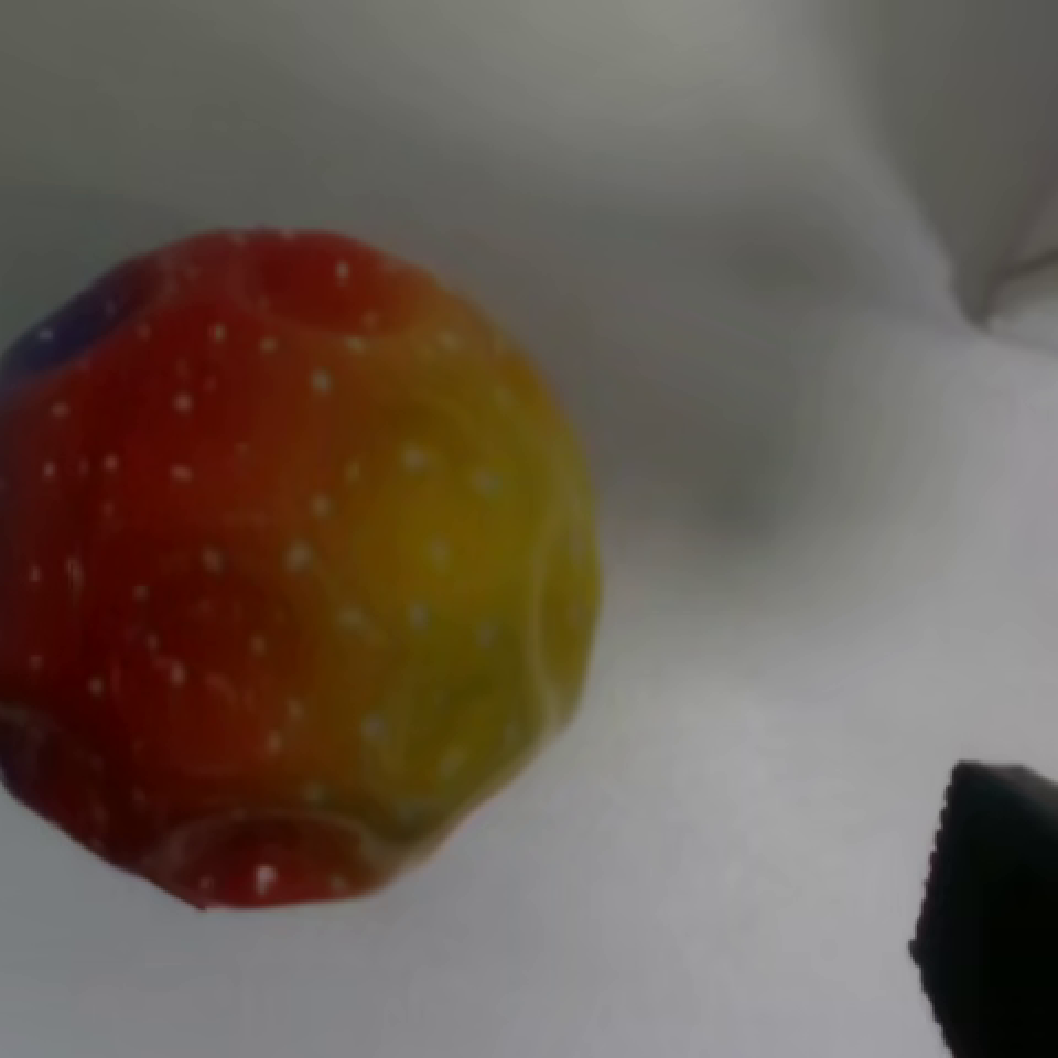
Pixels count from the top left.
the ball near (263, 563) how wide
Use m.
Probably around 0.059 m.
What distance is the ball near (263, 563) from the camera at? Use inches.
About 4.1 in.
